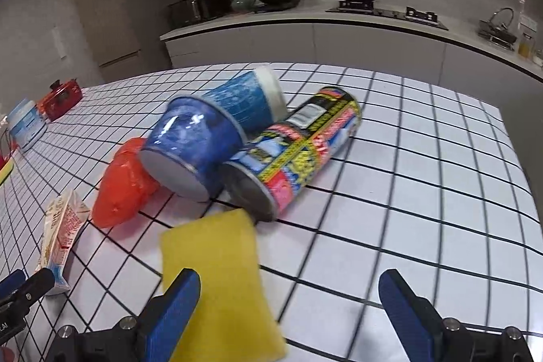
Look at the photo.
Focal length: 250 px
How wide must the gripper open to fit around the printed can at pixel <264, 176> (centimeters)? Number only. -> 4.6
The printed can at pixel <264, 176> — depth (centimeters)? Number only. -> 14.6
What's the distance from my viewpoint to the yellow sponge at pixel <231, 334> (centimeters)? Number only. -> 11.2
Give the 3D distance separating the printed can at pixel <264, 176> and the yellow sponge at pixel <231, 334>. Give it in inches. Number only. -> 3.6
